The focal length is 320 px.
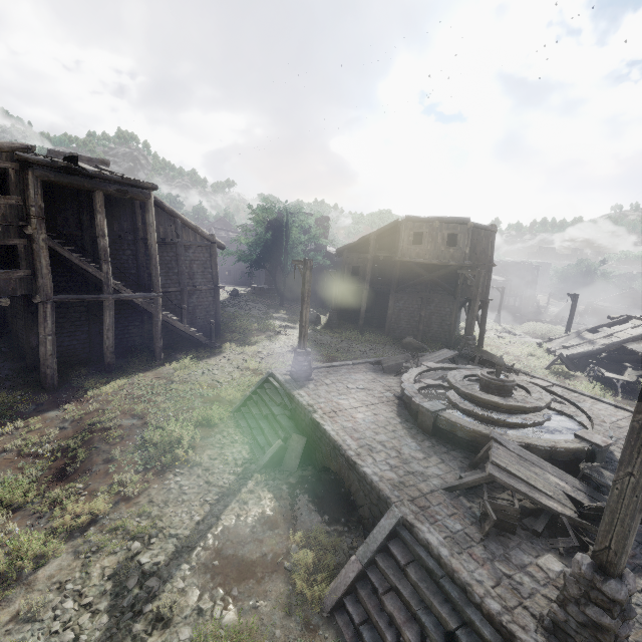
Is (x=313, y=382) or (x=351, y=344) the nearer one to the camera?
(x=313, y=382)

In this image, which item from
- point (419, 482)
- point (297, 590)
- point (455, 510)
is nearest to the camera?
point (297, 590)

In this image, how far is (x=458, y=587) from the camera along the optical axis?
5.27 m

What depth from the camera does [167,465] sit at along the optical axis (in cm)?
955

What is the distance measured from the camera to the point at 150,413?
12.2 meters

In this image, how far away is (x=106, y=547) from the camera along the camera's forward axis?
7.00 m

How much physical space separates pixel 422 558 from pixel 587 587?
2.40 metres

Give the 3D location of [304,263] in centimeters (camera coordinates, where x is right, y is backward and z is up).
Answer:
(-63, -1217, 219)

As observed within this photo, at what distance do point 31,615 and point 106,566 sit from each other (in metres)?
1.18

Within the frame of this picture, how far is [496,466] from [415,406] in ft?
10.8

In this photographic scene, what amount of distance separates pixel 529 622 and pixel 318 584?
3.73 m

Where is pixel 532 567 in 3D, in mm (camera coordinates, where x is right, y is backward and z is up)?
(3692, -5613, -4306)

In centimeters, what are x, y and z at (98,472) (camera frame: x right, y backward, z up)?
(-646, -933, -442)

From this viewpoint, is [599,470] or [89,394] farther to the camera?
[89,394]

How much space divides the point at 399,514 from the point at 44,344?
1543 centimetres

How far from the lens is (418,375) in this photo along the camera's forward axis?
12750 millimetres

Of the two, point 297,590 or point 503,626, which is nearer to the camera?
point 503,626

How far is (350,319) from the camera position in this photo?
32375mm

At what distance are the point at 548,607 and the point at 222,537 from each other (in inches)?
249

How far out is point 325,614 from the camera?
600cm

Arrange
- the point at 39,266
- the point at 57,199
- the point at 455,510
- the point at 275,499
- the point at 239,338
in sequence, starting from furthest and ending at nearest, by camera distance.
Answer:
the point at 239,338
the point at 57,199
the point at 39,266
the point at 275,499
the point at 455,510

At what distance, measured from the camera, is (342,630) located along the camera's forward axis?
576cm

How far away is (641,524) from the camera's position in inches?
265
